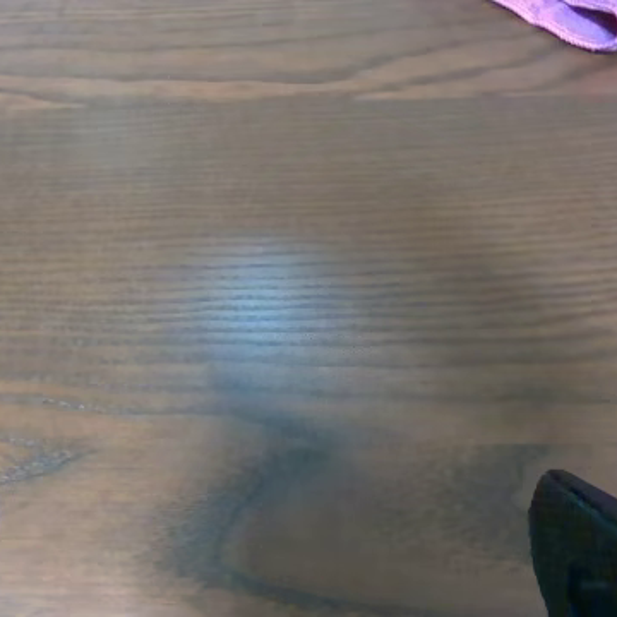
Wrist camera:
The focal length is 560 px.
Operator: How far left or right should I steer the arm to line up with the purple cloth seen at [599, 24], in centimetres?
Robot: Right by 18.4 centimetres.
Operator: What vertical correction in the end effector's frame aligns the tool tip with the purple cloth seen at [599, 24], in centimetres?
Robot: Up by 8.6 centimetres.
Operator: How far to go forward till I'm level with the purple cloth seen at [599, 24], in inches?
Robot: 10.5 inches.
